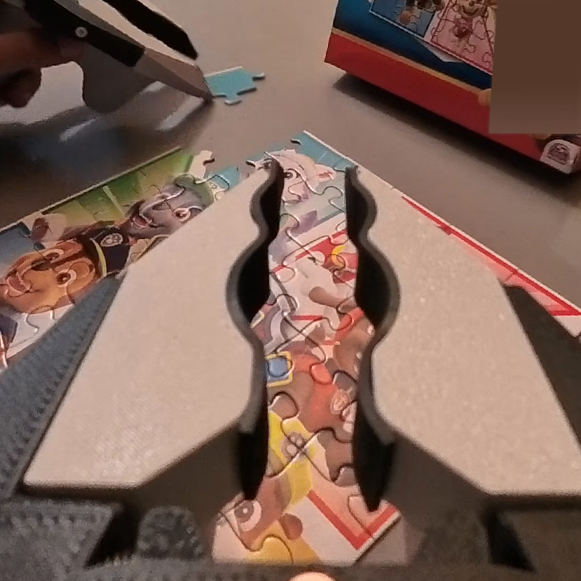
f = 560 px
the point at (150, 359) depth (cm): 8.2
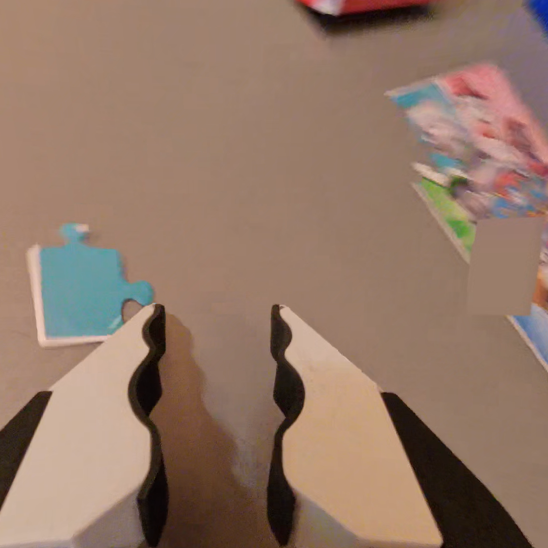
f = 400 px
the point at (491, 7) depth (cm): 52.8
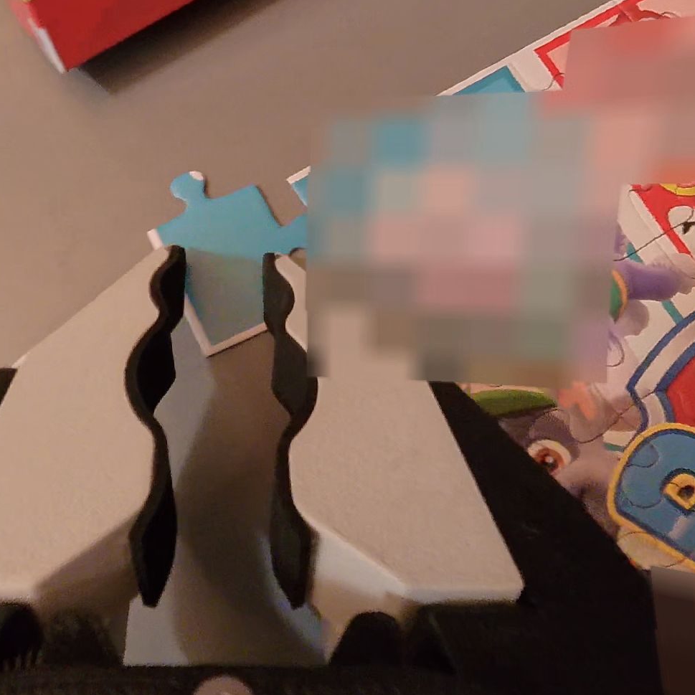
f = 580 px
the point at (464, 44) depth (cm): 17.9
